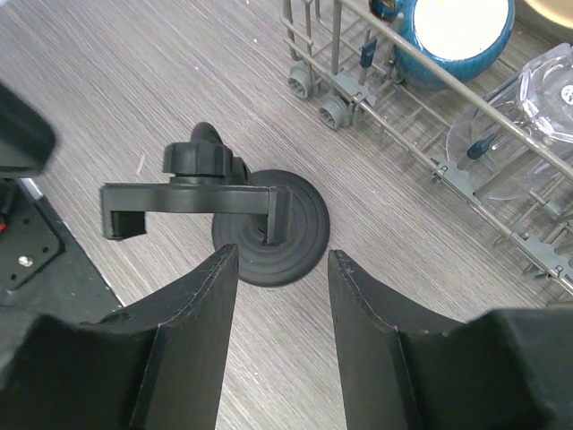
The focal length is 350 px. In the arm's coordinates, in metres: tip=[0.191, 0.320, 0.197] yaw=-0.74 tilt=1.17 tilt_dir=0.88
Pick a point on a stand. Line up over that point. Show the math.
Stand: at (271, 212)
Spot straight below the gripper: (308, 290)
Offset right in the image ≈ -0.001 m
Offset up in the image ≈ 0.015 m
Image right, in the arm's axes = (cos(yaw), sin(yaw)) = (cos(-0.74), sin(-0.74)) = (0.738, -0.674)
Image up, in the arm's axes = (-sin(yaw), cos(yaw)) = (0.674, 0.738)
Move = offset right × image right + offset up × image up = -0.001 × (0.738, -0.674) + 0.015 × (0.674, 0.738) = (0.009, 0.012) m
Goal = tip + move = (0.191, 0.320) + (0.009, 0.012) = (0.200, 0.332) m
Distance to move = √(0.009² + 0.012²) = 0.015 m
Lined up to begin with (within 0.02 m)? 0.015 < 0.02, so yes
